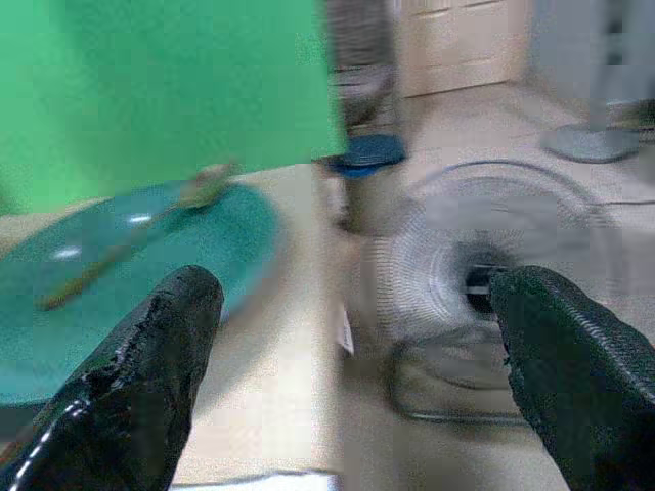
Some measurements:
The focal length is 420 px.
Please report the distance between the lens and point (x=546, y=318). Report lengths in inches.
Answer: 3.1 in
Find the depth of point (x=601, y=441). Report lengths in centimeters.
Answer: 6.5 cm
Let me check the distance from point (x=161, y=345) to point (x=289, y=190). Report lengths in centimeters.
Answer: 34.4 cm
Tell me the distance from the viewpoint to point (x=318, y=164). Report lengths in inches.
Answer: 17.8 in
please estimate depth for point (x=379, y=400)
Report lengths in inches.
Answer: 36.7 in
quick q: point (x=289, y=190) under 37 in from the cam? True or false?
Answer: True
